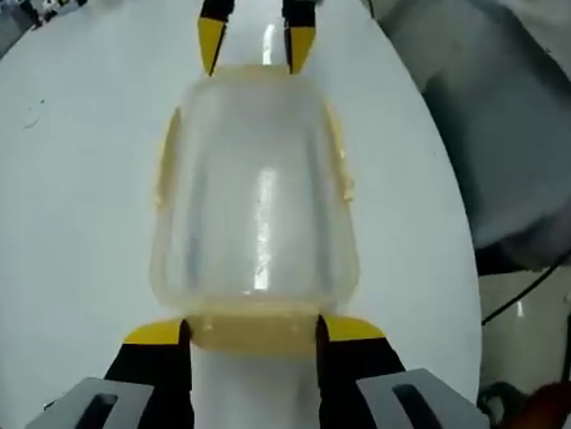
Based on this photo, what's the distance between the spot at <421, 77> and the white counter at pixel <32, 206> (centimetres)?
57 centimetres.
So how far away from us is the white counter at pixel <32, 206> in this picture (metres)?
0.21 metres.
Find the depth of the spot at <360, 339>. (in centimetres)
9 centimetres.
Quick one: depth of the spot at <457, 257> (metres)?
0.22 metres.
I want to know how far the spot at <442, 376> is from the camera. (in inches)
7 inches.
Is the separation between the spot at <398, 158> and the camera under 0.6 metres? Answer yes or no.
Yes.
